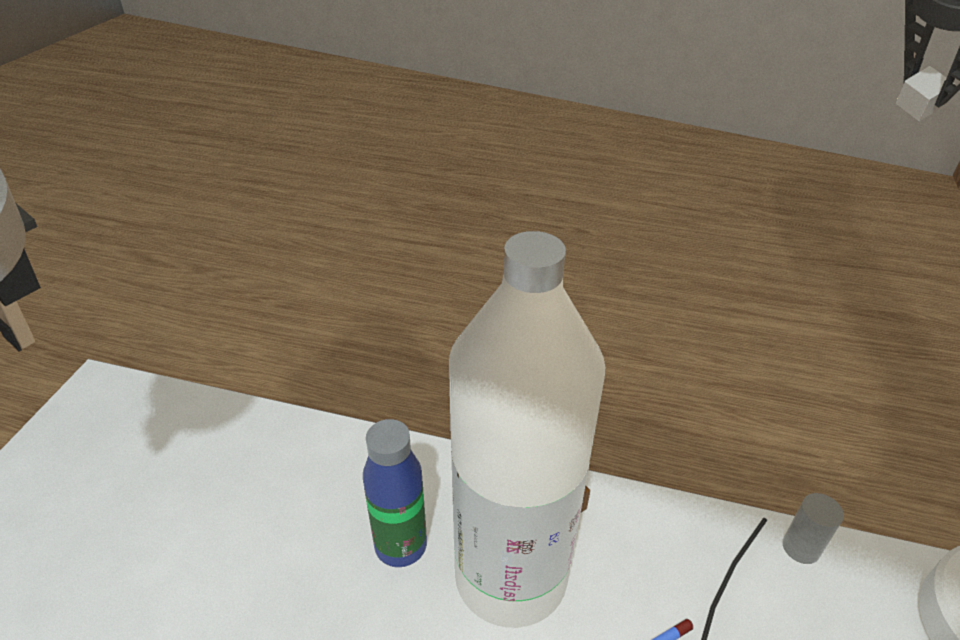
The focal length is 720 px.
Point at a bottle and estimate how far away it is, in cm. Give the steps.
Pixel: (394, 494)
Edge pixels: (365, 495), (422, 490)
Size in the image = √((422 − 365)² + (495 − 490)²) = 57 px
Actual size ≈ 4.1 cm
Distance = focal length × actual size / size in the image = 720 × 4.1 / 57 = 51.8 cm
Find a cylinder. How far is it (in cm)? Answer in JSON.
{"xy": [812, 528], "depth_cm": 54.0}
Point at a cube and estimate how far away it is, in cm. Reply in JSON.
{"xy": [921, 93], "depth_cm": 73.4}
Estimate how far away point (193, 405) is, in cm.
68.5
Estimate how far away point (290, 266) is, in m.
2.209
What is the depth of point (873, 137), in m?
2.678
